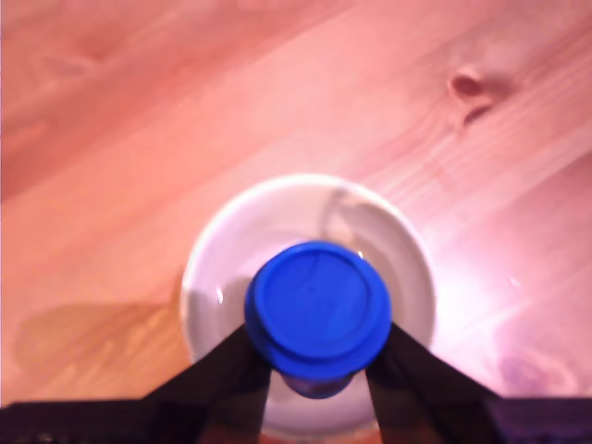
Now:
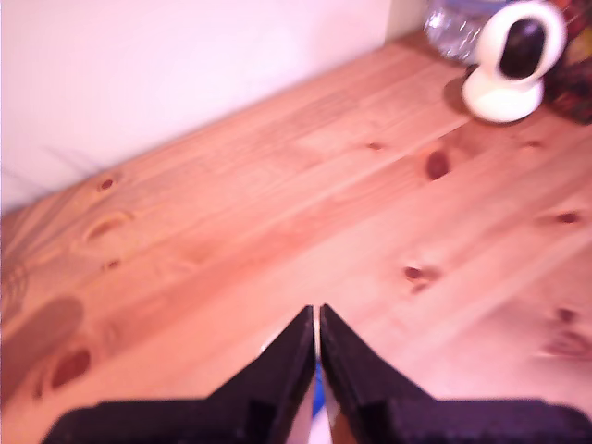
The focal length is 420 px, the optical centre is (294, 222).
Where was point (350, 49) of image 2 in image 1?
out of view
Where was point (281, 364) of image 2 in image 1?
on the gripper
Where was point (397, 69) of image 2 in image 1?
out of view
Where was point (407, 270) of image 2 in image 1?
[458, 81]
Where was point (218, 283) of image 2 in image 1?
[137, 97]
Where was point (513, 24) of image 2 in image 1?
out of view
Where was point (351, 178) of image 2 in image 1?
out of view
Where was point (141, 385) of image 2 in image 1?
[18, 264]
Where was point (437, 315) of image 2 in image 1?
[502, 159]
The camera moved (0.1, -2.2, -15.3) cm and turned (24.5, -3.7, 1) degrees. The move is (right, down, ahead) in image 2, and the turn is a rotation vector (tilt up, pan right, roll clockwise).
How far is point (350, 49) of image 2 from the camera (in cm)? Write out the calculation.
Same point in image 1: out of view, so can't triangulate
Depth ~ 57.8 cm
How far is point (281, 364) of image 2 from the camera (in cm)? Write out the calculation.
Same point in image 1: it moves with the camera, so can't triangulate
Depth ~ 9.3 cm
